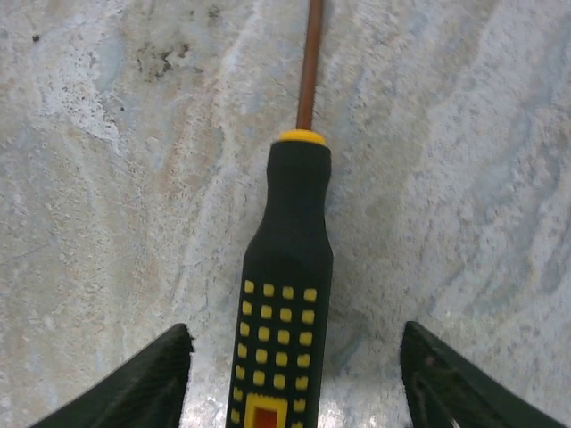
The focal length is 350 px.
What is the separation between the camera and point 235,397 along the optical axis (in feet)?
0.300

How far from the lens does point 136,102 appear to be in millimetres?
122

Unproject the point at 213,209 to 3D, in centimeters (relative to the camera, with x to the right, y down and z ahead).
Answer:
(-2.5, -0.2, 11.8)

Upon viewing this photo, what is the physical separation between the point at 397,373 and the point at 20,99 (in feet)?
0.542

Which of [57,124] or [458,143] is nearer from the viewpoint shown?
[458,143]

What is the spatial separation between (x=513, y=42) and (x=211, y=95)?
0.310 ft

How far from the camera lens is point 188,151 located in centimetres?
11.9

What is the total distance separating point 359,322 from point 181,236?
6.5cm

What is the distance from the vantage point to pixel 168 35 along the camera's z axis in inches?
4.73

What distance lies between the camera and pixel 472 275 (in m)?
0.105

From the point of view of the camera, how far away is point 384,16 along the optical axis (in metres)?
0.108

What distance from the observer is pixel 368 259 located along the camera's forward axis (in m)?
0.109

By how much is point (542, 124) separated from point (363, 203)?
57 mm

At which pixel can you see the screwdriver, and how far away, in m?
(284,285), 0.089 m

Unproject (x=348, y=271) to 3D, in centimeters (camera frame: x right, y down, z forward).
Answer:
(1.9, 1.8, 11.0)

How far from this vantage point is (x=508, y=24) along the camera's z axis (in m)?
0.103
